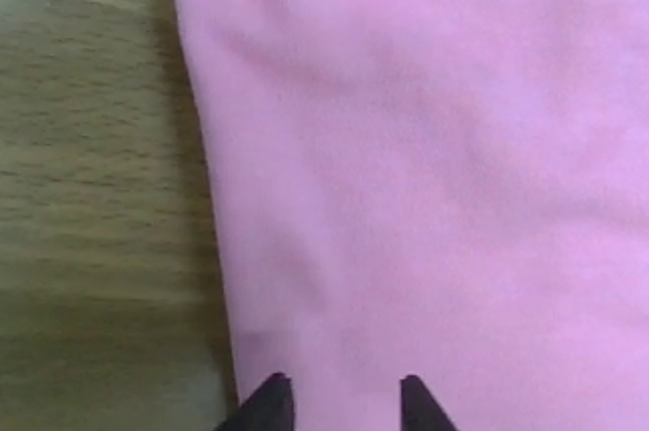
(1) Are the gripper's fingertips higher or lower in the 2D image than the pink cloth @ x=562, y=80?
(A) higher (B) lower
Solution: (B) lower
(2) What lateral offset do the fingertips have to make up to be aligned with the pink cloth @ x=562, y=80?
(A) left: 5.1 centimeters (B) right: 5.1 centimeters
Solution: (B) right: 5.1 centimeters
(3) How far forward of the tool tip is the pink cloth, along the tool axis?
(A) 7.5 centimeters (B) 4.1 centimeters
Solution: (A) 7.5 centimeters
